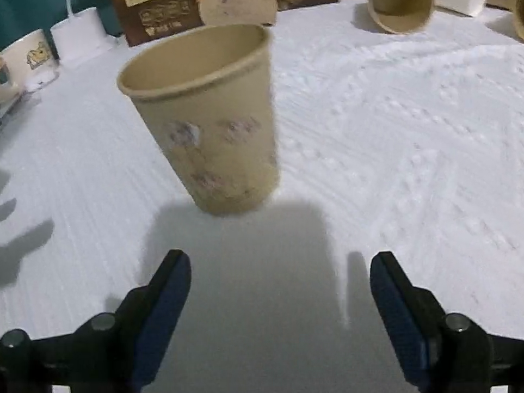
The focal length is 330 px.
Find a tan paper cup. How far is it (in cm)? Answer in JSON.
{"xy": [198, 88], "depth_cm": 11.9}
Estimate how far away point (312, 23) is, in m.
0.375
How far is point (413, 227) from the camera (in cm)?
14.9
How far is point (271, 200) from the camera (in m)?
0.179
